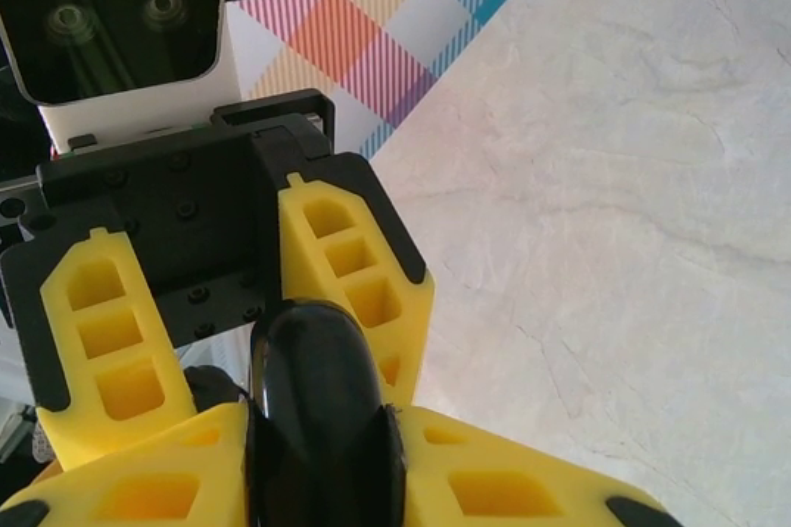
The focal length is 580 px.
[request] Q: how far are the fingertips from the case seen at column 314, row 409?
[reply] approx 13 millimetres
